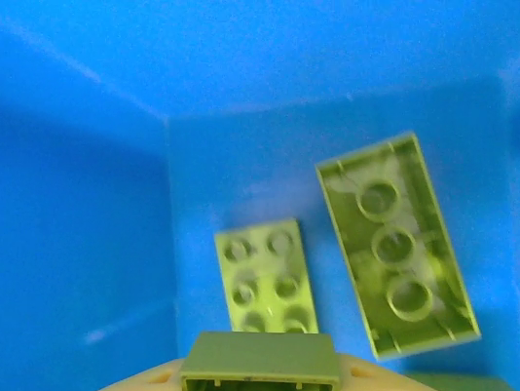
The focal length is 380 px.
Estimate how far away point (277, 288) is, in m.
0.14
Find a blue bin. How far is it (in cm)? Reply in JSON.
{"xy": [115, 132], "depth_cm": 12.2}
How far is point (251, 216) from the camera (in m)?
0.15
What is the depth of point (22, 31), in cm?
8.6
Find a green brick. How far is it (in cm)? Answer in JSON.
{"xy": [380, 195], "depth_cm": 12.2}
